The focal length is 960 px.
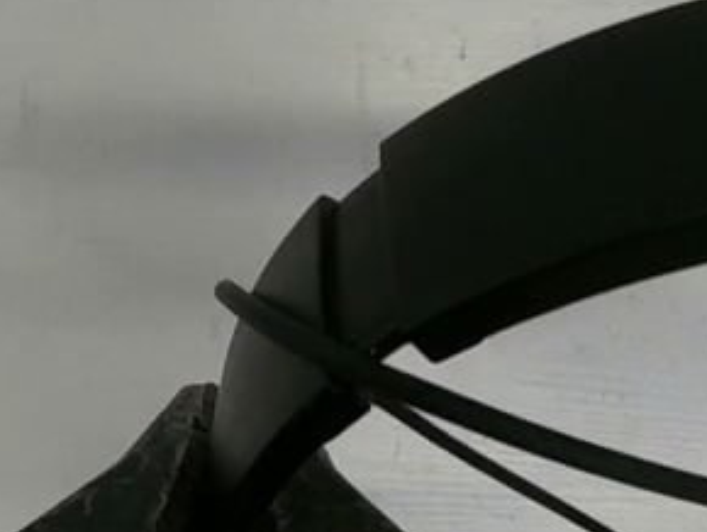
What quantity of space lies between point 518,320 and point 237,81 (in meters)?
0.244

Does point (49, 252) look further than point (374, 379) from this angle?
Yes

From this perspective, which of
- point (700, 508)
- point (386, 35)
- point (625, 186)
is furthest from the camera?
point (700, 508)

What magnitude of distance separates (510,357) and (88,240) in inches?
5.69

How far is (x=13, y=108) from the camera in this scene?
305 millimetres

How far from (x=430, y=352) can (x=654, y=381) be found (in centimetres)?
26.3

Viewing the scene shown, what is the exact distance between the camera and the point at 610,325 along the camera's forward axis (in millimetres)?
319

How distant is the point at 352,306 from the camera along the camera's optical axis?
85mm

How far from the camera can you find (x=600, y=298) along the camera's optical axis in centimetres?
31.8

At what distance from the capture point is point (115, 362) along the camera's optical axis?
31.8 cm

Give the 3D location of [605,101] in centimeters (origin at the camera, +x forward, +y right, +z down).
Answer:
(7.9, 2.0, -1.3)

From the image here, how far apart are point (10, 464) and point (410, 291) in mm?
281

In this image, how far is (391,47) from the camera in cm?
30.5

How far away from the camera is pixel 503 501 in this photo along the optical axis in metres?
0.327

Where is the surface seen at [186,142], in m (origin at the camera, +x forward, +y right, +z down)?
(0.308, -0.054, -0.040)

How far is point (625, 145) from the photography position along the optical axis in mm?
75

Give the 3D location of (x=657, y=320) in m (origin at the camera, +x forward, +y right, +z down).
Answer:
(0.319, 0.098, 0.018)

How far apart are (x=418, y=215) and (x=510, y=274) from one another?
0.48 inches

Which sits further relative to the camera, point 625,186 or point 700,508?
point 700,508

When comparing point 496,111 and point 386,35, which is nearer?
point 496,111

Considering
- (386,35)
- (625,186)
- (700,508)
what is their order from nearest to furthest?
(625,186)
(386,35)
(700,508)

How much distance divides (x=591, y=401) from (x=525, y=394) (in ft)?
0.072

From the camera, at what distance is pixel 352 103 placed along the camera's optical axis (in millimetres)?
307
